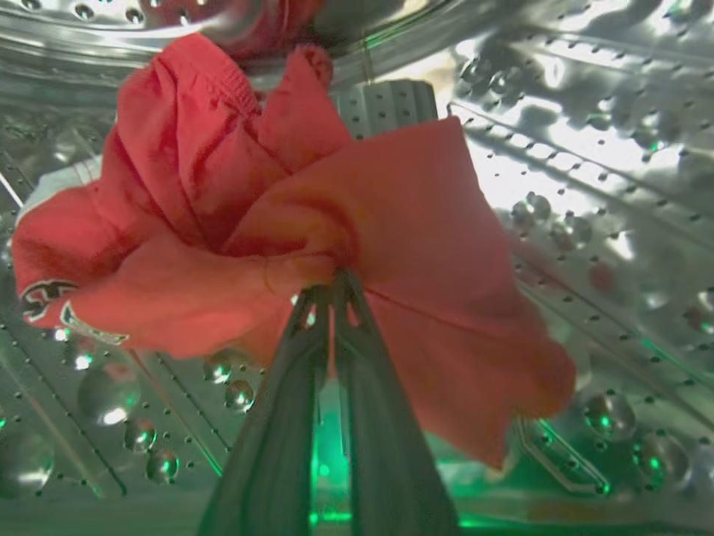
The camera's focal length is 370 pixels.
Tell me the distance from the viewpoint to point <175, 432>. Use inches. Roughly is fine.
7 inches
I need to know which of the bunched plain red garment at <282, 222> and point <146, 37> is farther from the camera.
point <146, 37>
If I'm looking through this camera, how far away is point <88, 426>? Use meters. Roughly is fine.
0.19 meters
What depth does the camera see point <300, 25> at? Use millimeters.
214 millimeters
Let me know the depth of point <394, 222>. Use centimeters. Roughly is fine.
13 centimeters
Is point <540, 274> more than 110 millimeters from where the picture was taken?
yes
